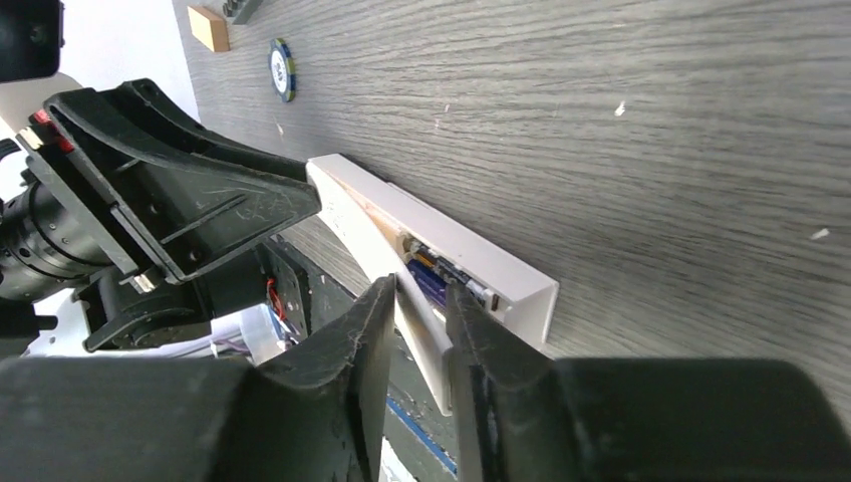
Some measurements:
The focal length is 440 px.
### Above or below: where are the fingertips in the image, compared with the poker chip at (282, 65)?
below

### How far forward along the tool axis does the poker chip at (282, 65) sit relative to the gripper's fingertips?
around 0.181 m

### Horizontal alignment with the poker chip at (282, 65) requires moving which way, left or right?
left

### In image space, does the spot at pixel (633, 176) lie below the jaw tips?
no

